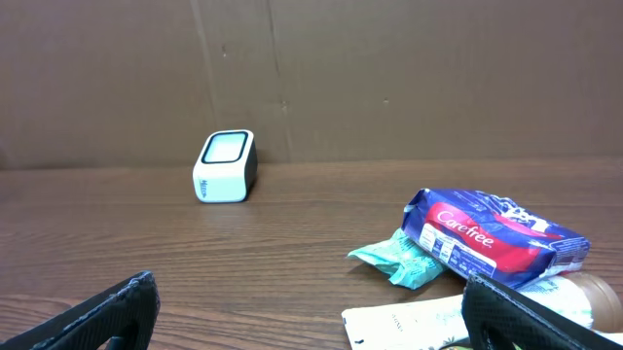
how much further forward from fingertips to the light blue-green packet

Around 19.6 centimeters forward.

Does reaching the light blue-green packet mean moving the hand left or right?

For the light blue-green packet, it's right.

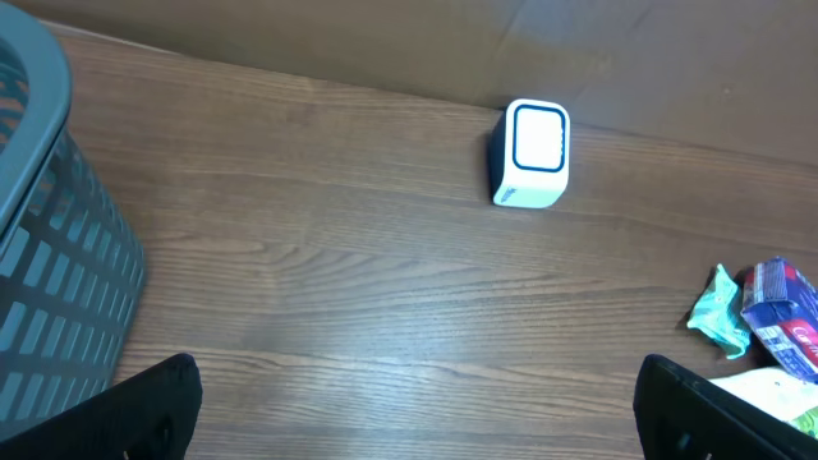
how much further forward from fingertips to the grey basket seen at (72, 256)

Around 17.7 centimeters forward.

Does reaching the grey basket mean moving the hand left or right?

For the grey basket, it's left.

